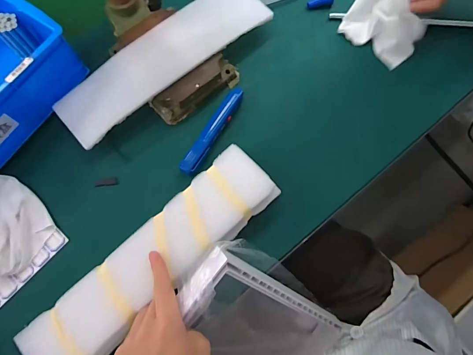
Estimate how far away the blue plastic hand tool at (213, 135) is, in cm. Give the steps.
Edges: (242, 89), (184, 173)
Actual size parallel to the image plane ≈ 14.2 cm
Size in pixels = √((242 - 184)² + (173 - 89)²) = 102 px
Focal length ≈ 320 px
Distance = focal length × actual size / size in pixels = 320 × 14.2 / 102 = 44.5 cm
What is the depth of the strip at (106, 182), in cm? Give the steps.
Edges: (94, 183), (118, 180)
Actual size parallel to the image plane ≈ 3.3 cm
Size in pixels = √((118 - 94)² + (183 - 180)²) = 24 px
Distance = focal length × actual size / size in pixels = 320 × 3.3 / 24 = 44.0 cm
